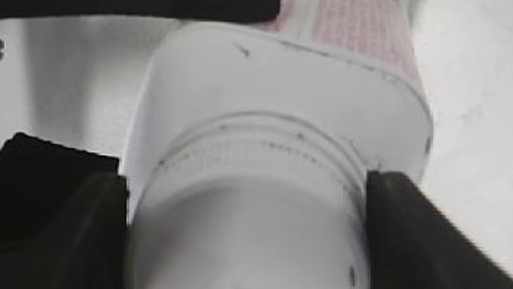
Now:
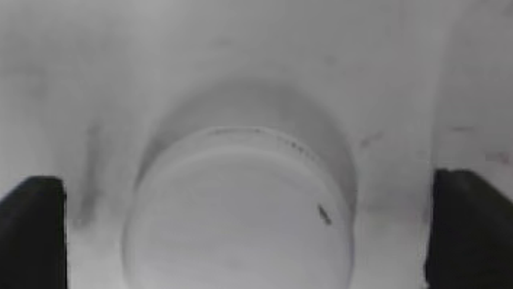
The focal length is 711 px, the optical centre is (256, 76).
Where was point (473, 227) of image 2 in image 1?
on the gripper
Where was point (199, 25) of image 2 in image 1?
out of view
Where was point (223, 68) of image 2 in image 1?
out of view
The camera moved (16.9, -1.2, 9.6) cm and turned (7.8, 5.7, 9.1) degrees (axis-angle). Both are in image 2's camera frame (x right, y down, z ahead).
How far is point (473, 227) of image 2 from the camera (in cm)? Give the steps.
In image 1: it moves with the camera, so can't triangulate
Estimated depth ≈ 10.1 cm
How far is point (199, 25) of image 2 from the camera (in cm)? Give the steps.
In image 1: out of view, so can't triangulate
Estimated depth ≈ 11.7 cm
